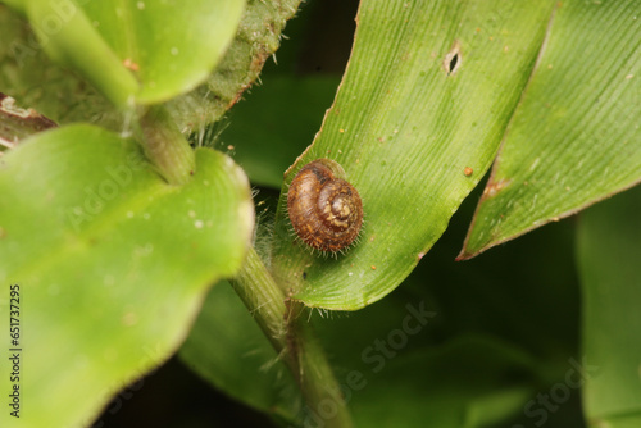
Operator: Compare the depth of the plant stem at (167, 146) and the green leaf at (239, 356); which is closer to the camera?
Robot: The plant stem.
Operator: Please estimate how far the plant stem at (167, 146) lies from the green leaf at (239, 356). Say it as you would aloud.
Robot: Three centimetres.
